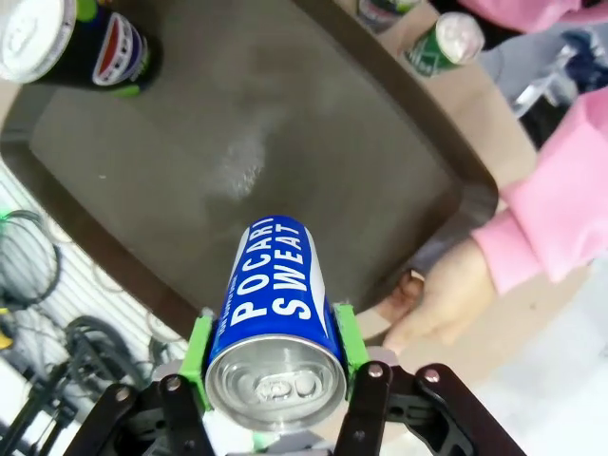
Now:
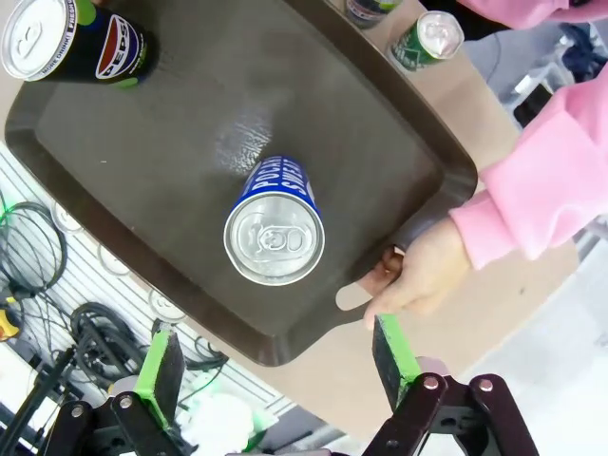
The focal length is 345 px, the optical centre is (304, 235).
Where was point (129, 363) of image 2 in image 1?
[126, 379]
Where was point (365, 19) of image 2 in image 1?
[379, 21]
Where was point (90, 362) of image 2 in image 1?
[85, 376]
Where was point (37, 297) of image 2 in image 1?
[30, 309]
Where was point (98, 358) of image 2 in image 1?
[93, 373]
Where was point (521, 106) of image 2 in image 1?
[523, 117]
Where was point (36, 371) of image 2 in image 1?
[30, 384]
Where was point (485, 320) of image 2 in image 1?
[496, 336]
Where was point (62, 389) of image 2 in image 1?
[56, 403]
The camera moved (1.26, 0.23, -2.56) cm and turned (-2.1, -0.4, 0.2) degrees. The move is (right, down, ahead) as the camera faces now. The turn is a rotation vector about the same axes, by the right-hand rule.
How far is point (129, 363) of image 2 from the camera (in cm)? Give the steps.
Same point in image 1: (126, 379)
Lens distortion: too large to triangulate
Depth by eye ≈ 72.4 cm
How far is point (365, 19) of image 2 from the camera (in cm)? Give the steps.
Same point in image 1: (379, 21)
Lens distortion: too large to triangulate
Depth by eye ≈ 33.9 cm
